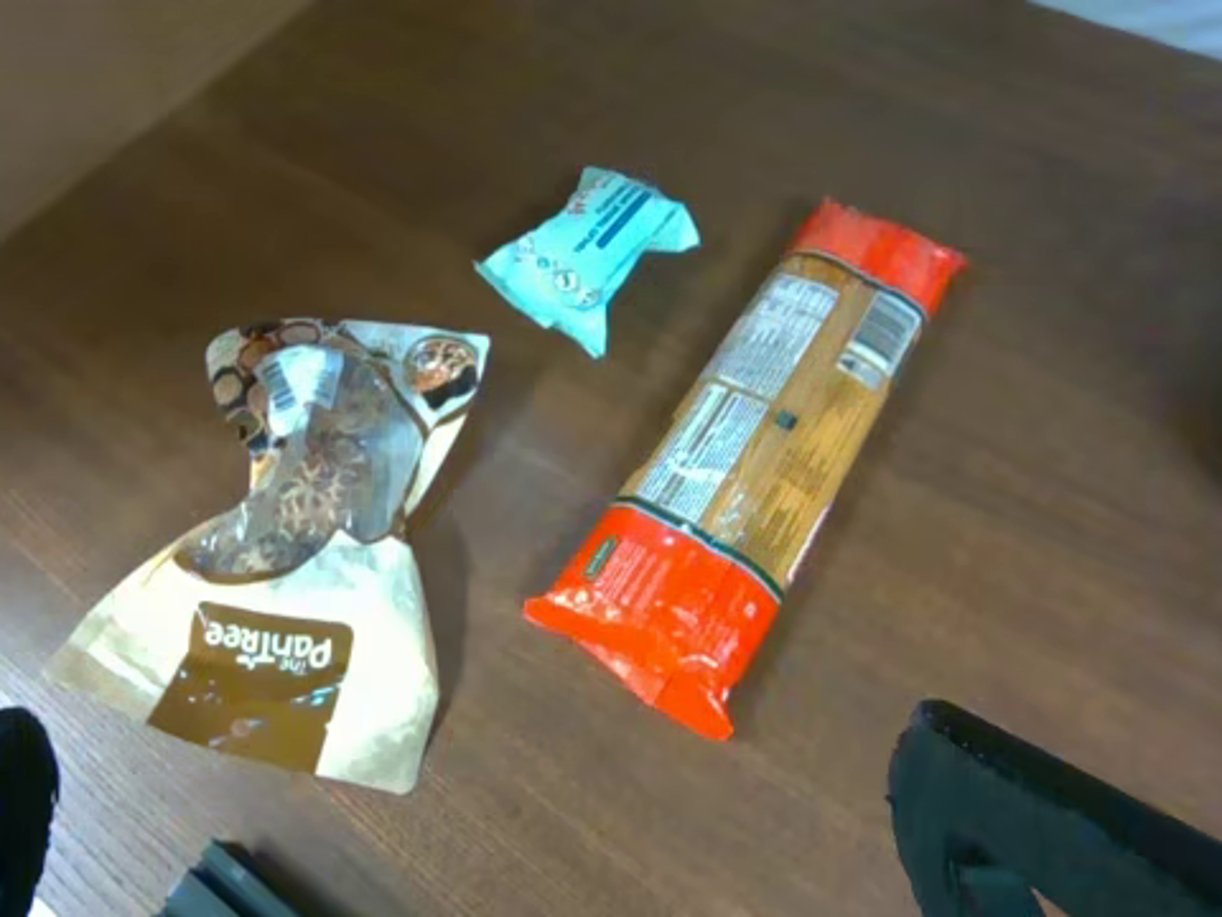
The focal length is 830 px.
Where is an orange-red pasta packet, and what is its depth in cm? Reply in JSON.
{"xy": [665, 594], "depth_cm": 34.8}
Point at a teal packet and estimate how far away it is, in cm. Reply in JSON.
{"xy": [558, 271], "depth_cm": 42.4}
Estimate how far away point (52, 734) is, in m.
0.36
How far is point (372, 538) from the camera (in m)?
0.38
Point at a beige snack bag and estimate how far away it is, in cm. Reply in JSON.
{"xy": [253, 645], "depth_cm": 34.6}
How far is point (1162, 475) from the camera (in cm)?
40.5
